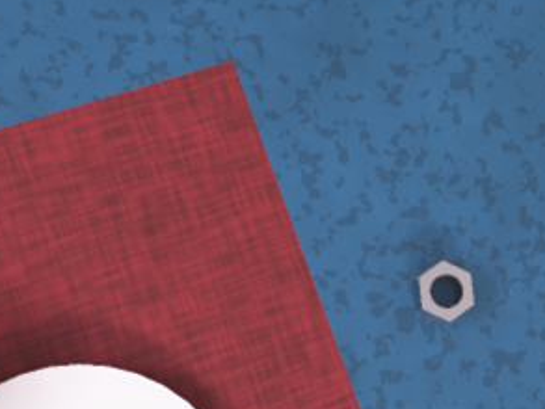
camera depth of the nut located at column 460, row 292 (metres) = 0.424
depth to the surface at column 263, row 26 (metres) = 0.450
the surface at column 244, row 199 distance from lens (metres) = 0.431
sensor-to-surface at column 67, row 179 distance (metres) = 0.425
the surface at column 92, row 248 camera depth (metres) = 0.419
